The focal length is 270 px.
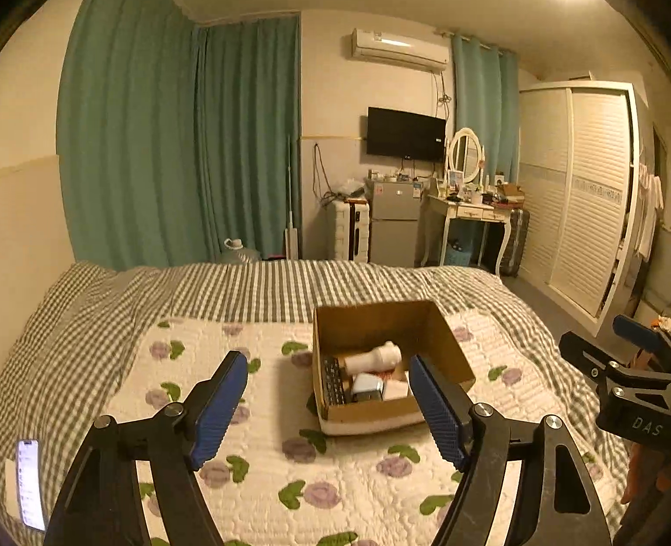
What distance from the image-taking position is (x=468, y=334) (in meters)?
0.515

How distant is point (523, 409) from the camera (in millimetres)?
333

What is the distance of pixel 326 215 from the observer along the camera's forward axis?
226.3cm

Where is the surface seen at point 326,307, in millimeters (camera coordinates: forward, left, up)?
(439, 14, -56)

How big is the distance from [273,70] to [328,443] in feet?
8.389

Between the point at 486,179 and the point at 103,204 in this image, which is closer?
the point at 103,204

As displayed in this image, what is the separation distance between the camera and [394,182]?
79.46 inches

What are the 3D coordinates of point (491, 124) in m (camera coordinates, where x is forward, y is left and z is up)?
(2.030, -1.558, 1.487)

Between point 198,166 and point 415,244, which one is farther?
point 415,244

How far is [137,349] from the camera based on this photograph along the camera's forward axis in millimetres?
397

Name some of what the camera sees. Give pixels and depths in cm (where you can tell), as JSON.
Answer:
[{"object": "white cylindrical bottle", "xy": [374, 356], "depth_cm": 43.3}, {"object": "open cardboard box", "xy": [381, 413], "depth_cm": 30.2}, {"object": "lit phone", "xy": [30, 485]}, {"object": "black remote control", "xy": [333, 380], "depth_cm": 40.9}]

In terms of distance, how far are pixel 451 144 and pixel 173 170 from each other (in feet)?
7.583

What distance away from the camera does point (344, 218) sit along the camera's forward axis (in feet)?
6.643

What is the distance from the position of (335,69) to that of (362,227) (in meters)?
1.489

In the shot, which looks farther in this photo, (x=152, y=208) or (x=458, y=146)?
(x=458, y=146)

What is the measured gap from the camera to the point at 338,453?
30.5cm

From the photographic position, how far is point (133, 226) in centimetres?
102.2

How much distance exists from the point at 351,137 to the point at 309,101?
49.6 centimetres
